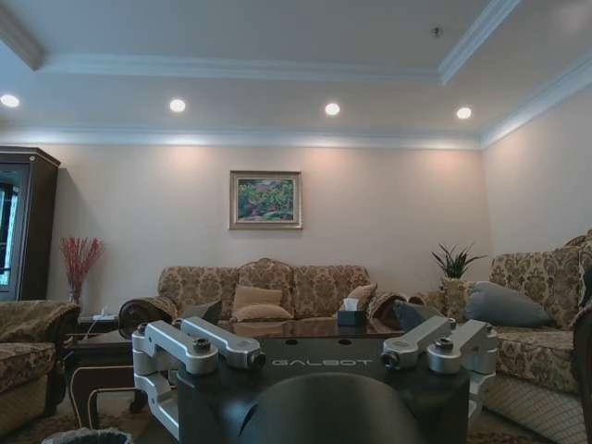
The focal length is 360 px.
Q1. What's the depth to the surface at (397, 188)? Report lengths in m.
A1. 4.216 m

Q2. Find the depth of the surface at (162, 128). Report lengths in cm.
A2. 404.3 cm

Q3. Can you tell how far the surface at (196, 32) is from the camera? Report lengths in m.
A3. 2.769 m

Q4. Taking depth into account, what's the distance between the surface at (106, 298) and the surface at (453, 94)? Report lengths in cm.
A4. 398.7 cm

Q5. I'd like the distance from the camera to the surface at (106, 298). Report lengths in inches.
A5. 143.5 in

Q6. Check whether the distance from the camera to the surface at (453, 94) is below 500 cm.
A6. yes

